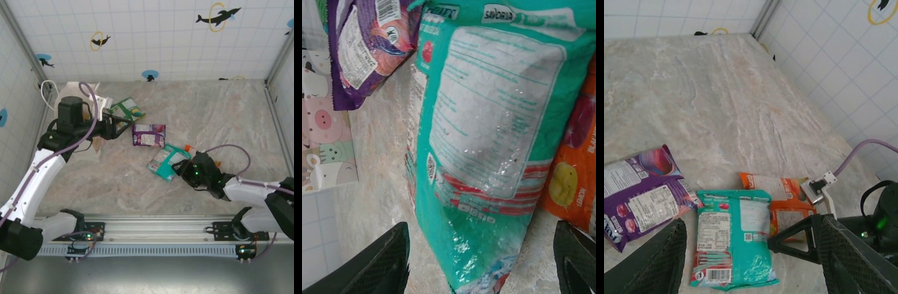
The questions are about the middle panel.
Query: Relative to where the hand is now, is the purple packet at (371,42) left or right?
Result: Easy: left.
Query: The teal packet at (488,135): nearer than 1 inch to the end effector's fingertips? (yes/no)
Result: no
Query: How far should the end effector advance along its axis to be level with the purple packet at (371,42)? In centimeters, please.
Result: Around 11.8 centimeters to go.
